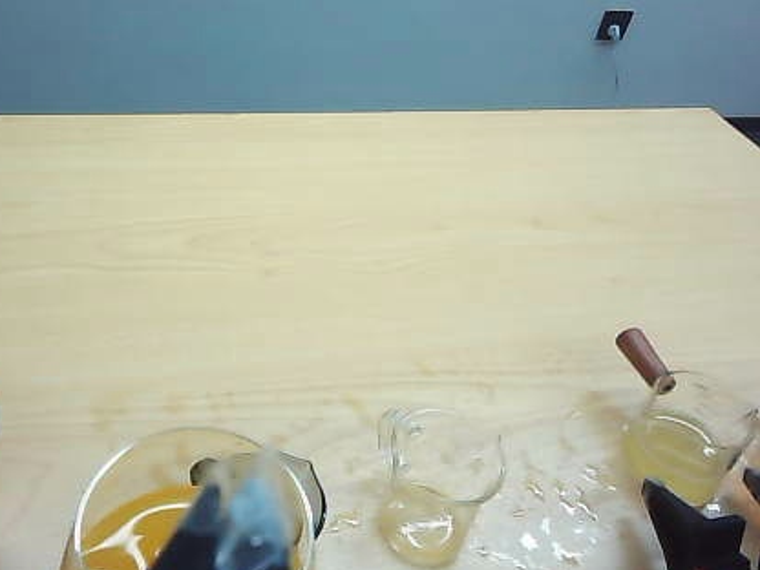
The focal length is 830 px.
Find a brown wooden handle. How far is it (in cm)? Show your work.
Location: (633, 342)
Opposite edges: (623, 330), (658, 377)
Size in the image = √((658 - 623)² + (377 - 330)²) = 59 px
True size ≈ 3.7 cm
Distance = focal length × true size / size in the image = 830 × 3.7 / 59 = 52.1 cm
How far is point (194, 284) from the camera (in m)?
0.593
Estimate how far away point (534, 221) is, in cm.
72.7
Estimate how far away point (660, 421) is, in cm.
52.7
